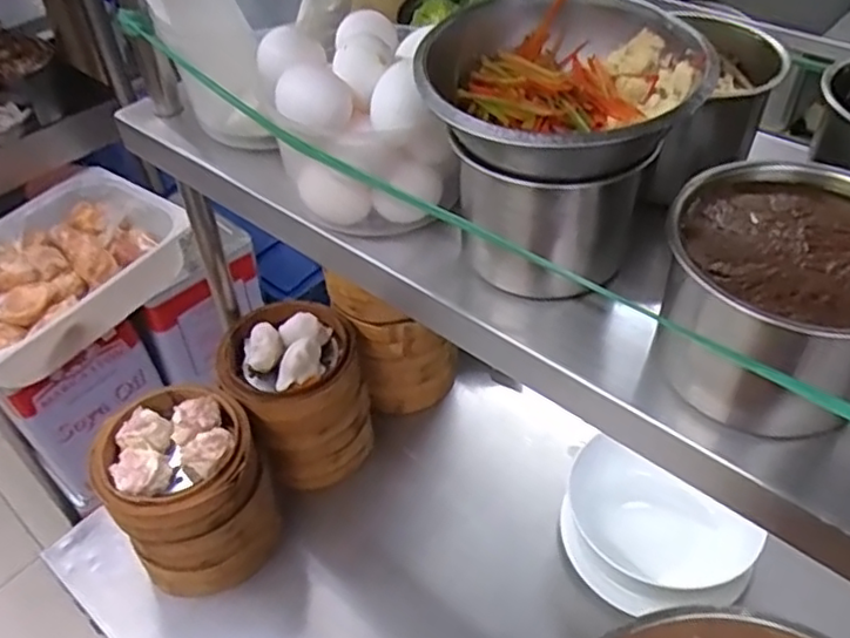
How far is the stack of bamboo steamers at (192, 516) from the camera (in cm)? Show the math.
Edge pixels: (135, 400), (250, 576)
True size ≈ 21.5 cm
Size in the image = √((250 - 135)² + (576 - 400)²) = 210 px
Focal length ≈ 720 px
Distance from the camera = focal length × true size / size in the image = 720 × 21.5 / 210 = 73.7 cm
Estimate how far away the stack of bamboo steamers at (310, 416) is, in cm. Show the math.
Edge pixels: (255, 309), (356, 470)
True size ≈ 21.6 cm
Size in the image = √((356 - 255)² + (470 - 309)²) = 190 px
Distance from the camera = focal length × true size / size in the image = 720 × 21.6 / 190 = 81.9 cm
